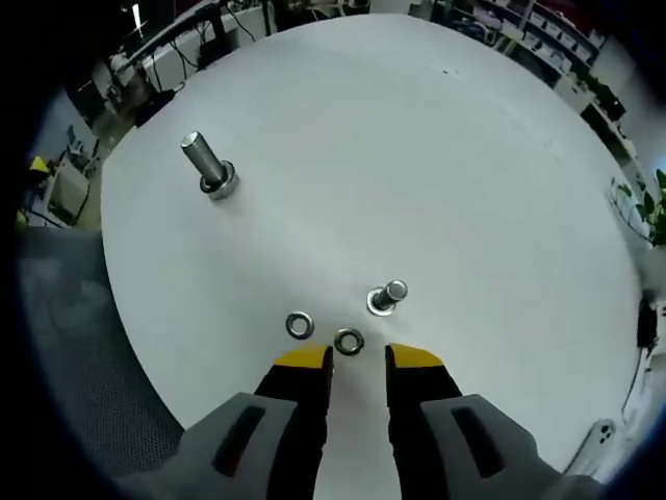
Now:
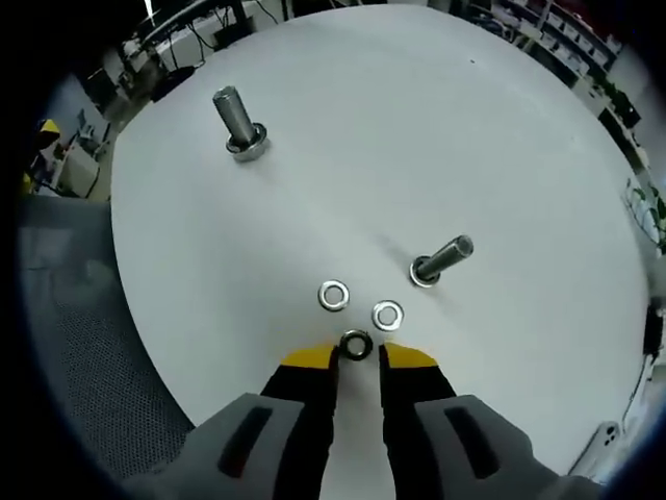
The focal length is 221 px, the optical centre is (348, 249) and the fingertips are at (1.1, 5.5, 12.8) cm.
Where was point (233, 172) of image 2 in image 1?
[208, 209]
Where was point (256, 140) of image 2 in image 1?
[226, 178]
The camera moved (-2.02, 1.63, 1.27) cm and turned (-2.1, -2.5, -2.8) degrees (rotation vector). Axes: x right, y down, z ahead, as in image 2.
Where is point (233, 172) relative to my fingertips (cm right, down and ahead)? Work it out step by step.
Same point in image 1: (208, 209)
Lens distortion: too large to triangulate
Depth by eye ≈ 16.1 cm
Right of the camera ≈ -9.8 cm
Down from the camera ≈ -6.5 cm
From the fingertips = (right, down, depth) - fingertips = (-9.8, -6.5, 16.1) - (1.1, 5.5, 12.8) = (-10.9, -12.0, 3.3) cm
Between the fingers? no
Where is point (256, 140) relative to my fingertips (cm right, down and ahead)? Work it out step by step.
Same point in image 1: (226, 178)
Lens distortion: too large to triangulate
Depth by eye ≈ 14.8 cm
Right of the camera ≈ -7.3 cm
Down from the camera ≈ -8.6 cm
From the fingertips = (right, down, depth) - fingertips = (-7.3, -8.6, 14.8) - (1.1, 5.5, 12.8) = (-8.4, -14.1, 2.0) cm
Between the fingers? no
